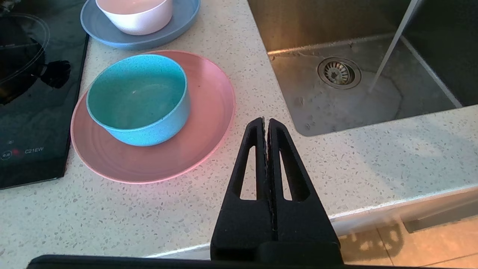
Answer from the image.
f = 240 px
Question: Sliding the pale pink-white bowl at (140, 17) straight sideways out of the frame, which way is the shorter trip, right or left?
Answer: left

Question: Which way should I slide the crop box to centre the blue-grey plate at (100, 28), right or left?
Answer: left

